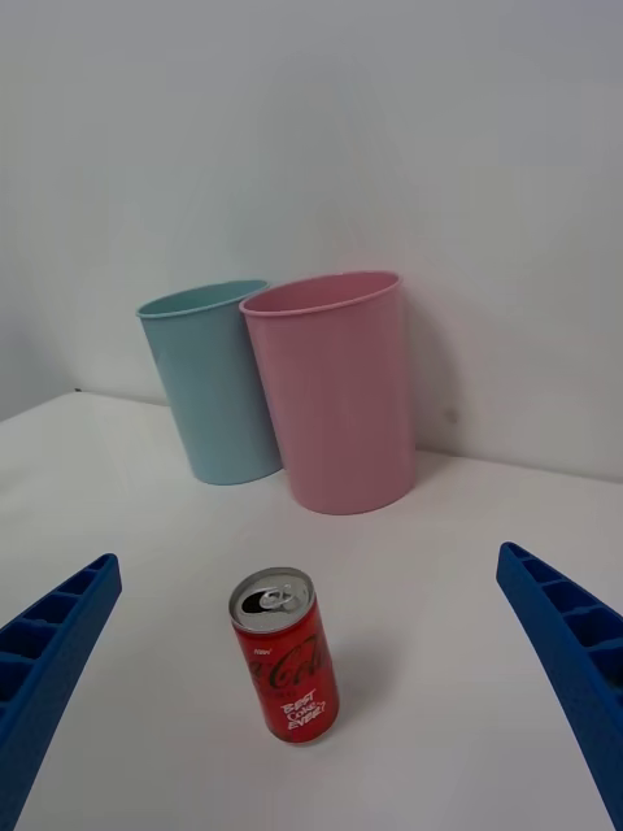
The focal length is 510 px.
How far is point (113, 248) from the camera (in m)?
0.826
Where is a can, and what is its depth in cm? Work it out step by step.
Location: (283, 671)
Endpoints: (264, 569), (305, 743)
Size in the image = sqrt((305 - 264)^2 + (743 - 569)^2) = 179 px
Real size: about 11.2 cm
Distance from the camera = focal length * real size / size in the image = 510 * 11.2 / 179 = 31.9 cm
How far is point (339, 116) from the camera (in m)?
0.510
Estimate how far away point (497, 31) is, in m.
0.405
